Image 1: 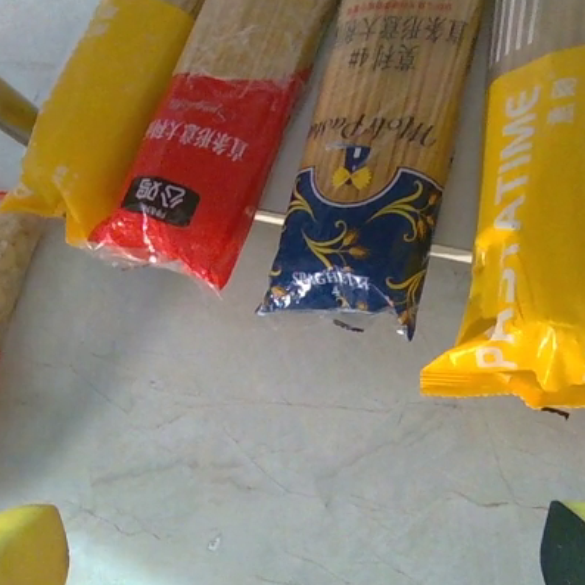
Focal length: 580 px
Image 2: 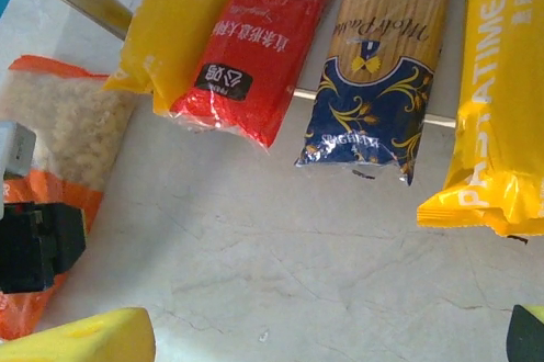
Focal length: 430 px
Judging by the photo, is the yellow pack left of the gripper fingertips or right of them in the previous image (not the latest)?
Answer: right
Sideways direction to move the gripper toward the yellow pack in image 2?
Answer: right
